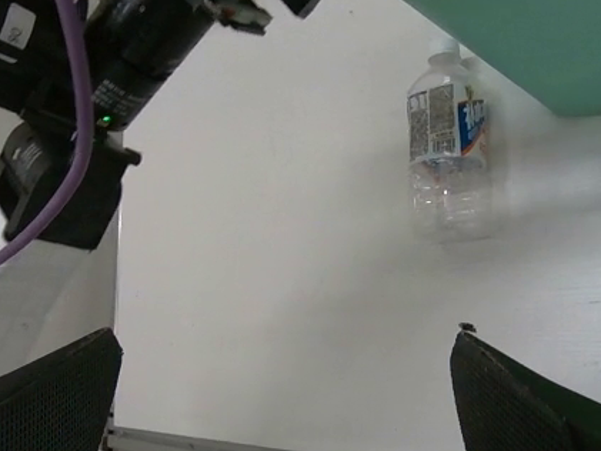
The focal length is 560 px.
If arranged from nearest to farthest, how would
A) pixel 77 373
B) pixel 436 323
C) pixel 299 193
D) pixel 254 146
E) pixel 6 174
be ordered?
pixel 77 373 < pixel 6 174 < pixel 436 323 < pixel 299 193 < pixel 254 146

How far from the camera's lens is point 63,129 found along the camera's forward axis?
13.86 inches

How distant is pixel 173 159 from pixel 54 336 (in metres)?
0.366

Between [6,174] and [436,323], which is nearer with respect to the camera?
[6,174]

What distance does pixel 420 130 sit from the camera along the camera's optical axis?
0.540 metres

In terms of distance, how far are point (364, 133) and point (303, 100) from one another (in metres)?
0.116

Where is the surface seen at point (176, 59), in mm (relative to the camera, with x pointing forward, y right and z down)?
(354, -76, -102)

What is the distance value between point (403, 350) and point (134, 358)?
1.667ft

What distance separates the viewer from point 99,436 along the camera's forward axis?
0.439ft

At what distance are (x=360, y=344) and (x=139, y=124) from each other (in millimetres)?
598

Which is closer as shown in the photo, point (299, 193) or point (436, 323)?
point (436, 323)

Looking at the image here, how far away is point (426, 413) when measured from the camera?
0.549m

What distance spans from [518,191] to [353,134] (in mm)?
216

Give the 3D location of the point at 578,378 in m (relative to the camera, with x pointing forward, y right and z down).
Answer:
(0.462, 0.238, 0.131)

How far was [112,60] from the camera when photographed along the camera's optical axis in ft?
1.116

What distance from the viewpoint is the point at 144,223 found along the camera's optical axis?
0.939 meters

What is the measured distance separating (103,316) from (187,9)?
792mm

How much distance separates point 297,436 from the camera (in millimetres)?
652

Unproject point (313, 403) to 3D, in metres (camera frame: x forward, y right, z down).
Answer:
(0.645, 0.015, 0.210)

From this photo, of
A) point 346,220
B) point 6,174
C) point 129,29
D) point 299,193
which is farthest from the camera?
point 299,193

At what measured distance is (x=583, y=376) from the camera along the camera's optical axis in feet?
1.508

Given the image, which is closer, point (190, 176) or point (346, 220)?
point (346, 220)

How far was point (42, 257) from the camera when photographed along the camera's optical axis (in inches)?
14.69
